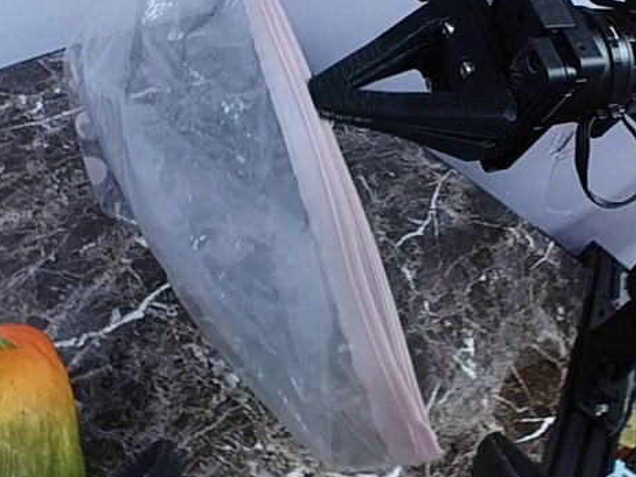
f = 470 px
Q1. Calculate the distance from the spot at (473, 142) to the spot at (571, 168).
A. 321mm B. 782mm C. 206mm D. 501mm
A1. D.

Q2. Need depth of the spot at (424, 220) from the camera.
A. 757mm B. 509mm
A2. B.

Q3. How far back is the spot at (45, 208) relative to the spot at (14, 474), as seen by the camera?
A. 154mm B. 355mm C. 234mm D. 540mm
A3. C.

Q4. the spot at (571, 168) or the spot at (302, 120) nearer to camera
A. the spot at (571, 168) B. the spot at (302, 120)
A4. B.

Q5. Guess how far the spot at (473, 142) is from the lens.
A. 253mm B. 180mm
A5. B.

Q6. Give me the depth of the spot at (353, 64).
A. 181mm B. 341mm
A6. A.

